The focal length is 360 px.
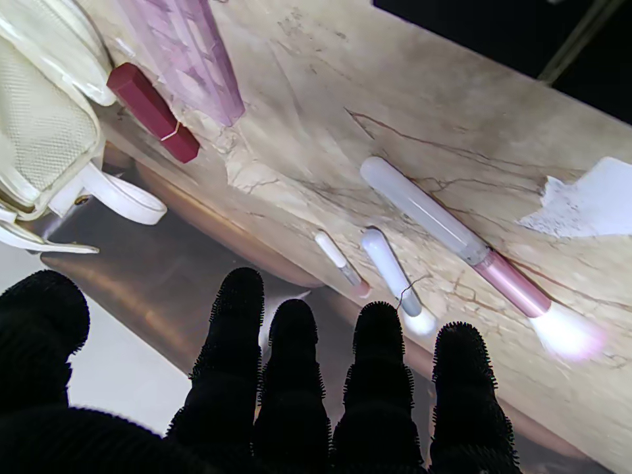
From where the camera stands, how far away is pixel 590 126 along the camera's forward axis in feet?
0.298

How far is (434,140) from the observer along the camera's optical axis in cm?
12.7

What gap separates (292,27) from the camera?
0.396ft

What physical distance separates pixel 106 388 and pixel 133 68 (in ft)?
1.412

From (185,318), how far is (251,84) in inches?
16.91

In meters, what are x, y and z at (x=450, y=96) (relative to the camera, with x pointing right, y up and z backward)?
(0.038, 0.040, -0.107)

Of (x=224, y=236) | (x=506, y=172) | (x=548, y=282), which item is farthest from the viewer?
(x=224, y=236)

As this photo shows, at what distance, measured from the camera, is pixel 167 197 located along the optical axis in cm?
60.3

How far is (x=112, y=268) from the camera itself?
54.3cm

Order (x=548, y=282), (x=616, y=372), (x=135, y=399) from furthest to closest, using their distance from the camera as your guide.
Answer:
(x=135, y=399) > (x=616, y=372) > (x=548, y=282)

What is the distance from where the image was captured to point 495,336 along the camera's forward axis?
277 mm

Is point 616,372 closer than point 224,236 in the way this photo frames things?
Yes

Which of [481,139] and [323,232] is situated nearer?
[481,139]

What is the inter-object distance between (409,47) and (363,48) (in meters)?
0.016

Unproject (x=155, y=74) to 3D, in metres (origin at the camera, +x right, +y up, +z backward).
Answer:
(-0.104, 0.105, -0.229)

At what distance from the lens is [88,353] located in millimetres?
487

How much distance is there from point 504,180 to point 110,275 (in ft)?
1.861

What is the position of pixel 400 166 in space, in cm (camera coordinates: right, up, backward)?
(3.5, 2.9, -15.2)

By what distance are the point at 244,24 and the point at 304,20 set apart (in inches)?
1.19

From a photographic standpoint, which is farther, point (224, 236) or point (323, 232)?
point (224, 236)

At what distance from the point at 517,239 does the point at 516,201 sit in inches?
1.04

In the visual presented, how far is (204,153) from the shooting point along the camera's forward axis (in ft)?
1.043

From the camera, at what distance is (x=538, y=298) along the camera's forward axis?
0.167 meters
